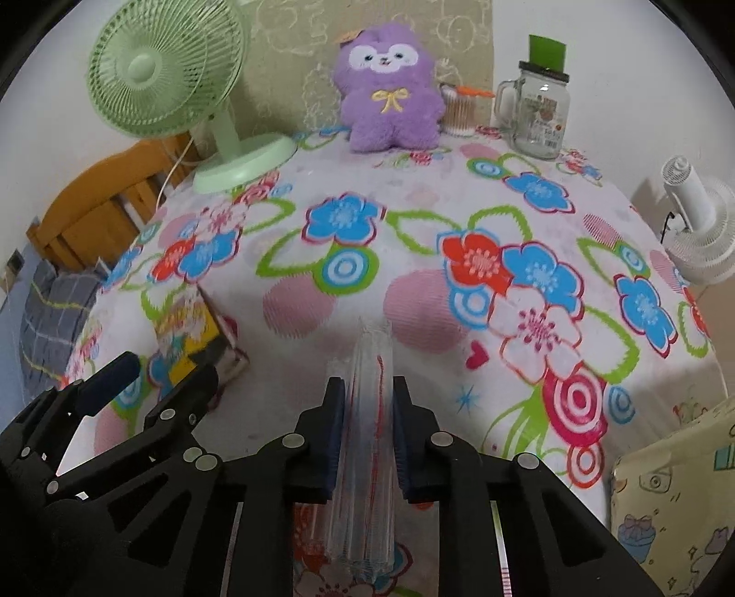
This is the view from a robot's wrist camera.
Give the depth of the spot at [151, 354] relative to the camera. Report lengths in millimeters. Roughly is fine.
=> 180 mm
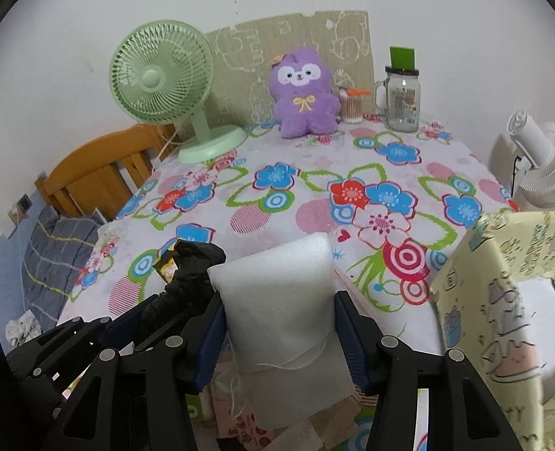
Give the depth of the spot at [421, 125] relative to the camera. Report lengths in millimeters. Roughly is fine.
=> 445 mm
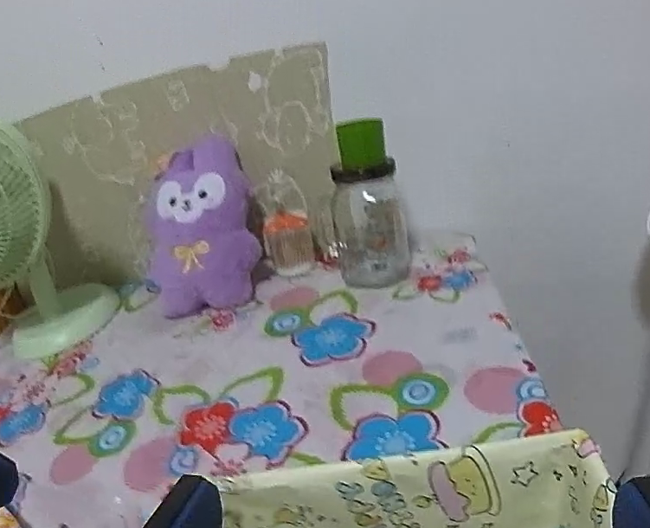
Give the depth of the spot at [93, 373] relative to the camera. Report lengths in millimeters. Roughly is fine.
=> 555 mm
